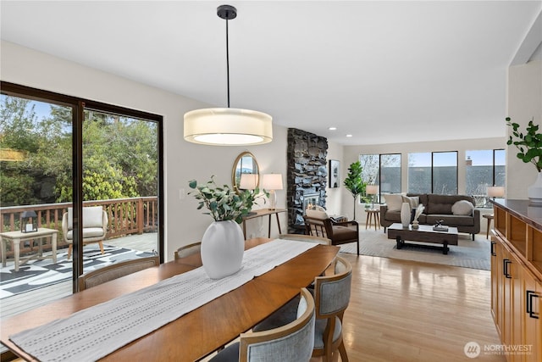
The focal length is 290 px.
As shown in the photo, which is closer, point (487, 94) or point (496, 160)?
point (487, 94)

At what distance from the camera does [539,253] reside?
1.45 metres

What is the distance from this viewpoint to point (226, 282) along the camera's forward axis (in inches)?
64.3

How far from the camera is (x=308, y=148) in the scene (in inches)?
257

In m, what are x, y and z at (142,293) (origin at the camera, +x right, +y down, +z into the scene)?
(-0.65, 0.57, 1.48)

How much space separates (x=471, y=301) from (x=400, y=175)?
5.65 m

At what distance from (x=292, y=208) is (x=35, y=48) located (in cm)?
456

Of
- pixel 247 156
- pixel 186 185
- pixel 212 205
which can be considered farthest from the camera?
pixel 247 156

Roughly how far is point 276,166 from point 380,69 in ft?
10.2

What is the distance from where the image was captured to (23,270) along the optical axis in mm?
2428

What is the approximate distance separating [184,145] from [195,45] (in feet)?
5.30

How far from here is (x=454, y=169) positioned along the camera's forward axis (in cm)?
768

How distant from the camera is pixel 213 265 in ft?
5.50

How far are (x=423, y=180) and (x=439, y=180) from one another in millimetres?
368

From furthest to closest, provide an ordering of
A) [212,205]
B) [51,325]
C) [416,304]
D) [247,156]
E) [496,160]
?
[496,160], [247,156], [416,304], [212,205], [51,325]

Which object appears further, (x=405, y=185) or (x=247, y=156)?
(x=405, y=185)

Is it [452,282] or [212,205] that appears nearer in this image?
[212,205]

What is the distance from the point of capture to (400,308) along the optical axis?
295cm

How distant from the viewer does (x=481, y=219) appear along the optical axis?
712 centimetres

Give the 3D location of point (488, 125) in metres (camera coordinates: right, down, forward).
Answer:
(4.16, -1.05, 5.57)

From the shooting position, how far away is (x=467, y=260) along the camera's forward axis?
183 inches

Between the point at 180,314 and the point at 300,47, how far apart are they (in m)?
2.02

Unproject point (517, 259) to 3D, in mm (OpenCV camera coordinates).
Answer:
(1358, 433, 1603)
